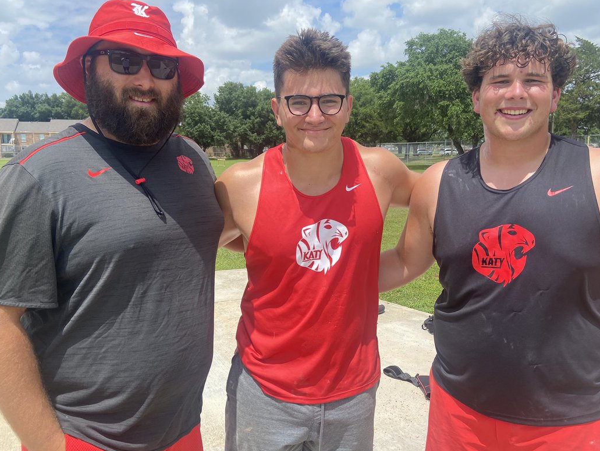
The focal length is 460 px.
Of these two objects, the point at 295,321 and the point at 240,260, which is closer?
the point at 295,321

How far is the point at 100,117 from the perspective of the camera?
1895 mm

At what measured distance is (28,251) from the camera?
1.58 meters

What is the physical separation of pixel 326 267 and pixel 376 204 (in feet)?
1.31

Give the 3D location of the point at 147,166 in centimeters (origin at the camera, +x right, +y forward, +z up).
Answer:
(-63, 194, 24)

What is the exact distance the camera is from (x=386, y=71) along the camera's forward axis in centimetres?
4840

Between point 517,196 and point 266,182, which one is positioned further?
point 266,182

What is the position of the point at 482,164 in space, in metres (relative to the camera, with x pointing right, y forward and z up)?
(0.78, 1.95, 0.26)

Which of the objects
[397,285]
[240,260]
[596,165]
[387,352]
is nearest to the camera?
[596,165]

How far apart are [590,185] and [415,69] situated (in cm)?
4506

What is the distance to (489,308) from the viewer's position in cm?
180

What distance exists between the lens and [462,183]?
6.29 feet

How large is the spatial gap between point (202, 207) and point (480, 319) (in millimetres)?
1259

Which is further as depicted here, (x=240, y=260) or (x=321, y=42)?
(x=240, y=260)

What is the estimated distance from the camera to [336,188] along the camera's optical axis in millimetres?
2136

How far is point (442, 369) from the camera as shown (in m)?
2.02

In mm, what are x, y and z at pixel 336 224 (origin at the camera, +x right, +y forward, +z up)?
(166, 2070, 4)

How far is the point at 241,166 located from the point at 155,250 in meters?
0.71

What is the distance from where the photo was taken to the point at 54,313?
5.64 ft

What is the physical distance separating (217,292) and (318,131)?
449 cm

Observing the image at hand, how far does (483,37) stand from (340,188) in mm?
904

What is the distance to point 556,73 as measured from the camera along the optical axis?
192cm

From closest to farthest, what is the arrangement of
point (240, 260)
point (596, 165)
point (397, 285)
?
1. point (596, 165)
2. point (397, 285)
3. point (240, 260)
